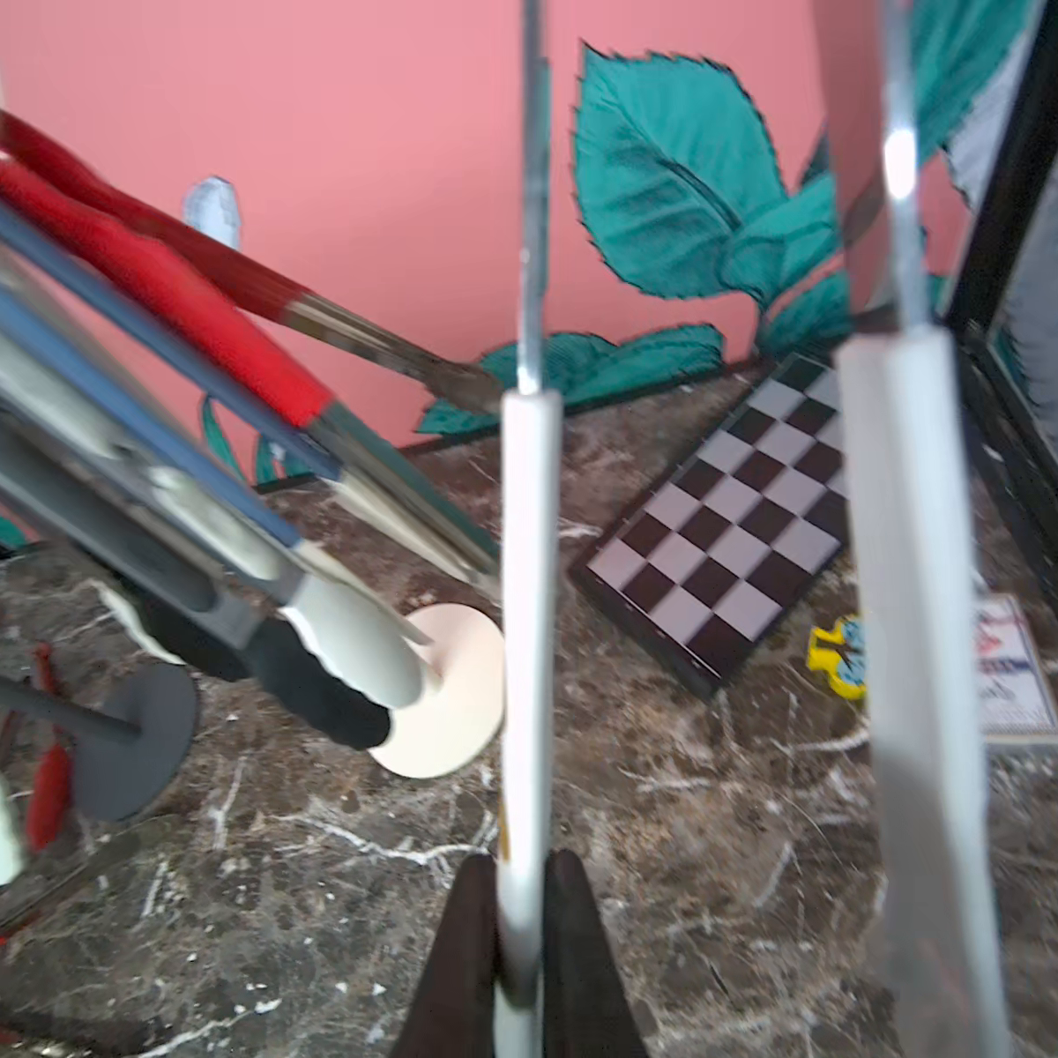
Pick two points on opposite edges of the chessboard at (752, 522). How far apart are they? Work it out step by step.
Real size ≈ 13.7 cm
Opposite edges: (683, 458), (814, 580)
Size in the image = √((814 − 683)² + (580 − 458)²) = 179 px
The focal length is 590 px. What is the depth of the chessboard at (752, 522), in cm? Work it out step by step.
Distance = focal length × real size / size in the image = 590 × 13.7 / 179 = 45.2 cm
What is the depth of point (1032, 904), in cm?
32.0
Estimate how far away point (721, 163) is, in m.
0.467
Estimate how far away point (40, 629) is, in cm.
70.5
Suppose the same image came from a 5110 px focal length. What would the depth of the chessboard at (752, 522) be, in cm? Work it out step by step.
Distance = focal length × real size / size in the image = 5110 × 13.7 / 179 = 391.1 cm
